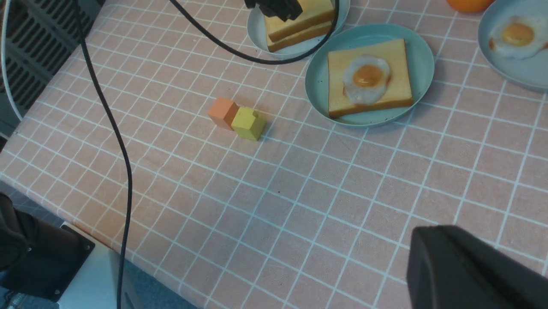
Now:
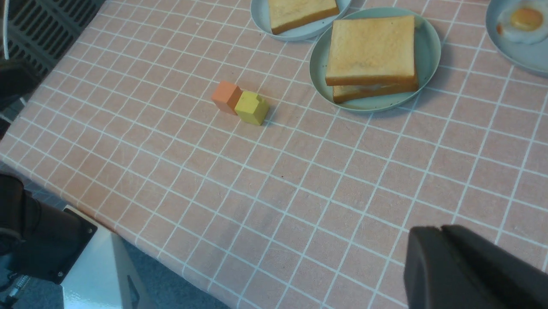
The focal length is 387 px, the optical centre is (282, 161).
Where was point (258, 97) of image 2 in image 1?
[255, 113]
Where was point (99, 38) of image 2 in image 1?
[97, 55]
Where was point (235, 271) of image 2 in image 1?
[232, 288]
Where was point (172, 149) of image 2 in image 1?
[169, 165]
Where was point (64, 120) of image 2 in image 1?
[62, 136]
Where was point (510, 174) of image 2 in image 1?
[505, 189]
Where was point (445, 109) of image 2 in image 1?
[440, 124]
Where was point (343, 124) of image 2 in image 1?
[339, 139]
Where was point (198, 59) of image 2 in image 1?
[195, 75]
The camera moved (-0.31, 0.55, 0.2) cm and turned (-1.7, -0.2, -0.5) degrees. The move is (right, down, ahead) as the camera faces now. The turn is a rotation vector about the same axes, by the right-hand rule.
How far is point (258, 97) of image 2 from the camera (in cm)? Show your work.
In image 1: (255, 113)
Lens distortion: small
With the camera's turn undone = (255, 113) rotated by (1.7, 0.2, 0.5) degrees = (257, 101)
Parallax in y = 101 - 97 = 4 px, too small to triangulate
Depth by eye ≈ 58.9 cm
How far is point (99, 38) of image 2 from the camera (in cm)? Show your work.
In image 1: (97, 55)
Lens distortion: small
With the camera's turn undone = (97, 55) rotated by (1.7, 0.2, 0.5) degrees = (98, 41)
Parallax in y = 41 - 38 = 3 px, too small to triangulate
Depth by eye ≈ 85.9 cm
